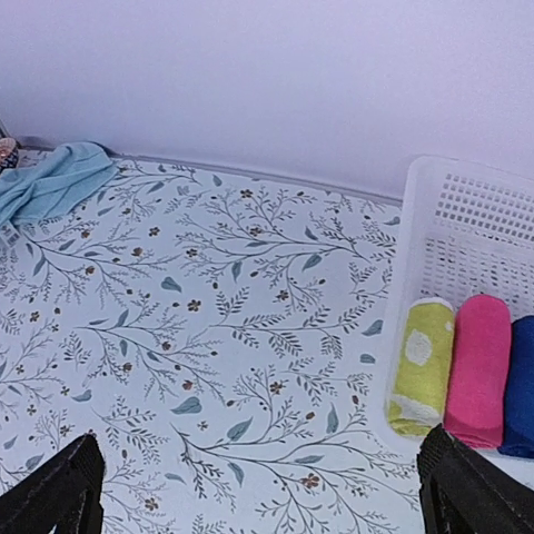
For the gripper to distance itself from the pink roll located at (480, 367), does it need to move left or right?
left
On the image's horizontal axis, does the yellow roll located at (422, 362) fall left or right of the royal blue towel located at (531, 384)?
left
